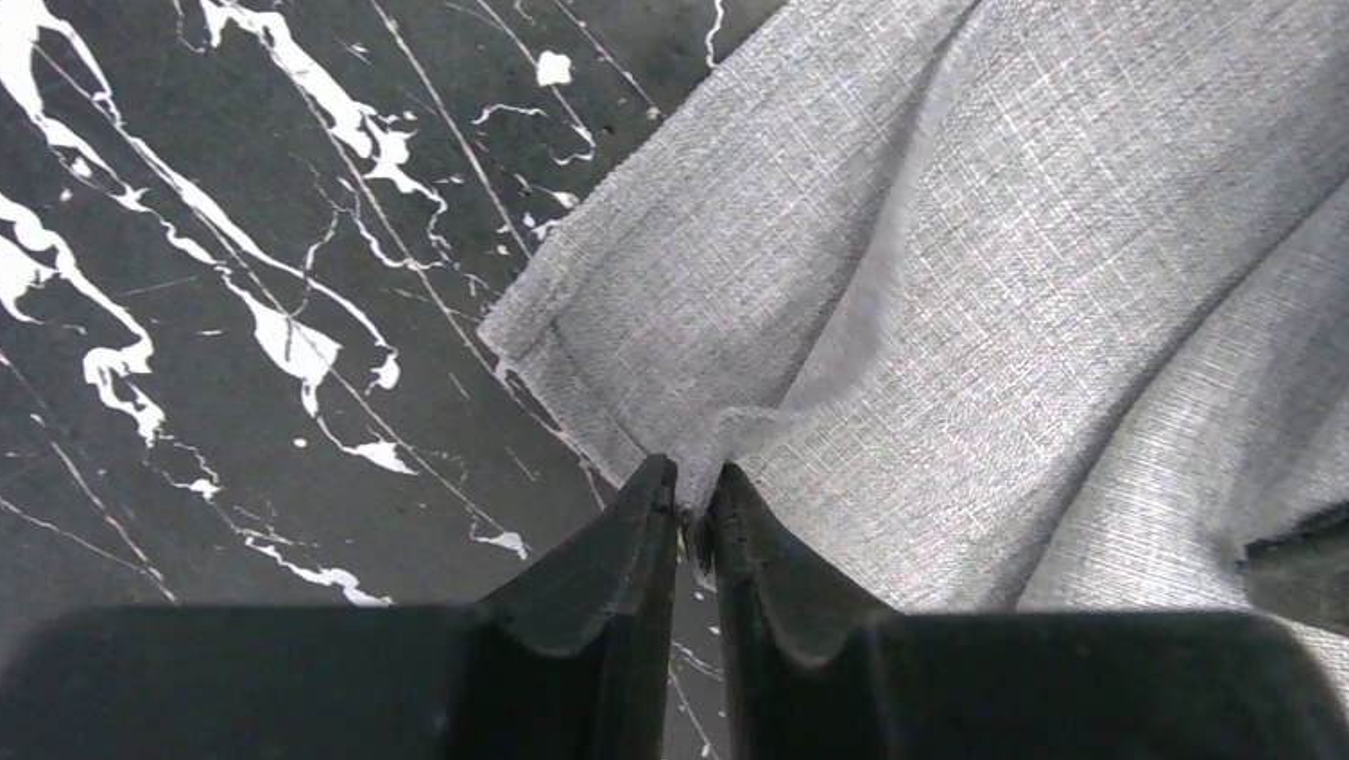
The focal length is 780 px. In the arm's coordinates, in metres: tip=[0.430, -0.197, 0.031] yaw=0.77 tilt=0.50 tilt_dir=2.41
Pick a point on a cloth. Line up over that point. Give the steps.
Cloth: at (1022, 269)
Going straight down, the gripper lands at: (695, 444)
Error right in the image ≈ 0.062 m
Error up in the image ≈ 0.038 m
Image right, in the arm's axes = (cos(yaw), sin(yaw)) = (cos(0.77), sin(0.77)) = (0.718, 0.696)
Image up, in the arm's axes = (-sin(yaw), cos(yaw)) = (-0.696, 0.718)
Move = error right · image right + error up · image up = 0.062 · (0.718, 0.696) + 0.038 · (-0.696, 0.718) = (0.018, 0.070) m
New position = tip + move = (0.430, -0.197) + (0.018, 0.070) = (0.448, -0.127) m
Length of the move = √(0.018² + 0.070²) = 0.072 m
Lined up before moving (within 0.02 m)? 0.072 ≥ 0.02, so no
